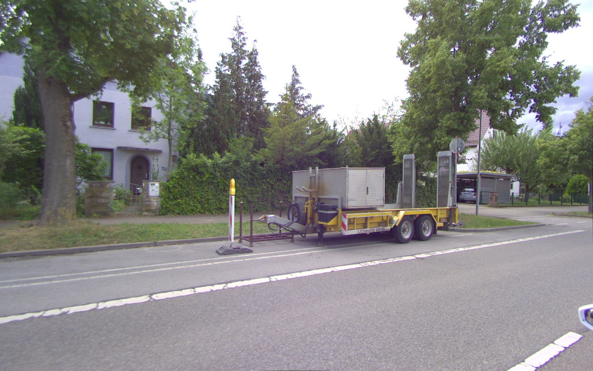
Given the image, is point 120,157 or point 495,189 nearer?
point 120,157

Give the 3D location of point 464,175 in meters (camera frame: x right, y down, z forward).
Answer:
(16.83, -1.16, 30.82)

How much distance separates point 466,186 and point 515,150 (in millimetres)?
6757

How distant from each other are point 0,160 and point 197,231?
7005mm

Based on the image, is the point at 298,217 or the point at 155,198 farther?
the point at 155,198

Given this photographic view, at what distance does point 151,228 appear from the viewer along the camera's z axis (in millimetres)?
8414

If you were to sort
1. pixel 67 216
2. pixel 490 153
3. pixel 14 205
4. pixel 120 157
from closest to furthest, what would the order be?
pixel 67 216 → pixel 14 205 → pixel 120 157 → pixel 490 153

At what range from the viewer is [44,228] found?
23.7 ft

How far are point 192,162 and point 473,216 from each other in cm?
1348

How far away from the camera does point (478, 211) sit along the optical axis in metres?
19.0

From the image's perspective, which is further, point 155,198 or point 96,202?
point 155,198

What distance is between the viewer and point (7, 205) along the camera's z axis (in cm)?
1016

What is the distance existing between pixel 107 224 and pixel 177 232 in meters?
1.85

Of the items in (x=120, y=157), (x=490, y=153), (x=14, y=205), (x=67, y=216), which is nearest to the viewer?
(x=67, y=216)

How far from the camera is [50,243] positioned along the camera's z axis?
677 cm

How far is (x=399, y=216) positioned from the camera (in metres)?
8.71

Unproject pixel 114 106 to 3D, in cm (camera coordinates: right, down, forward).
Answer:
(-1054, -446, 1738)

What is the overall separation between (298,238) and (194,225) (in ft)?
10.7

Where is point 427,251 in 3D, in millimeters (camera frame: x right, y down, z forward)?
(3127, 1483, 7372)

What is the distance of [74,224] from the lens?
7.58 metres

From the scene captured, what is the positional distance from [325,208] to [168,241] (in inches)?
163

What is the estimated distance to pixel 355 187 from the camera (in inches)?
304

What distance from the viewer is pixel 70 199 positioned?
25.6 feet
